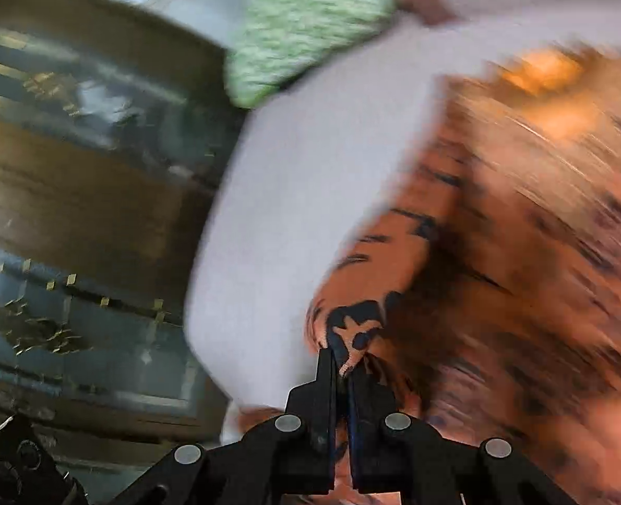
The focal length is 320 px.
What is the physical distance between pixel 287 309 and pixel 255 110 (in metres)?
0.652

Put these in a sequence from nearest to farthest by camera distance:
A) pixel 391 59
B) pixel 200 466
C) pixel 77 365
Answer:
pixel 200 466 → pixel 391 59 → pixel 77 365

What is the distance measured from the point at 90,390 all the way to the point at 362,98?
1.313 meters

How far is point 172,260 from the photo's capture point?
1119 millimetres

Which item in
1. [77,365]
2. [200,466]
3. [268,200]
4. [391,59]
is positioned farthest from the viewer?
[77,365]

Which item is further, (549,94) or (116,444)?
(116,444)

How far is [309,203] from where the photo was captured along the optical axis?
0.477m

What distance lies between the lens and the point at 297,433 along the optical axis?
73 millimetres

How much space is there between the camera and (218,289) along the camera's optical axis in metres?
0.624

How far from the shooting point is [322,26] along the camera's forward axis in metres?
0.494

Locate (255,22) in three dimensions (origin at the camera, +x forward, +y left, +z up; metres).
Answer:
(0.580, 0.129, 0.514)

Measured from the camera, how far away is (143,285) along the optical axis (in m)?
1.061

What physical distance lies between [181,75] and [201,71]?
0.264ft

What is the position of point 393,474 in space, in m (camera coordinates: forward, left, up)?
(0.061, -0.019, -0.052)

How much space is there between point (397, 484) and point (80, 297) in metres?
1.207

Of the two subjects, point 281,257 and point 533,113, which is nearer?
point 533,113

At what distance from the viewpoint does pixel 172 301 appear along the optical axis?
1.132 metres

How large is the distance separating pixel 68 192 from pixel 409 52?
1.083 m

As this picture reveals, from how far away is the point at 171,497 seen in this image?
48mm

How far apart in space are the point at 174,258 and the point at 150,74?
27.85 inches

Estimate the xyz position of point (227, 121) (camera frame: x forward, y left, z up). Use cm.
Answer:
(117.0, 33.0, 51.6)

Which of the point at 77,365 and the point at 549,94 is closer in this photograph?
the point at 549,94

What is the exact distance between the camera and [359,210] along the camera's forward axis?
0.387 meters
